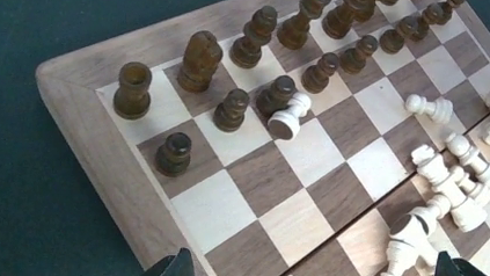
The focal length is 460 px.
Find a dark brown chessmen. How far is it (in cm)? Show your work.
Pixel: (132, 99)
Edge pixels: (117, 89), (147, 91)
Apparent size = √((147 − 117)² + (91 − 89)²) = 30 px
Actual size ≈ 1.3 cm
Depth = focal length × actual size / apparent size = 460 × 1.3 / 30 = 19.9 cm
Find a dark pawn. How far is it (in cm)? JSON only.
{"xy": [174, 153], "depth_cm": 19.3}
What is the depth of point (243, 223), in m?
0.22
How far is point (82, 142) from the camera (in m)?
0.20
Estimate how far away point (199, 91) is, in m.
0.23
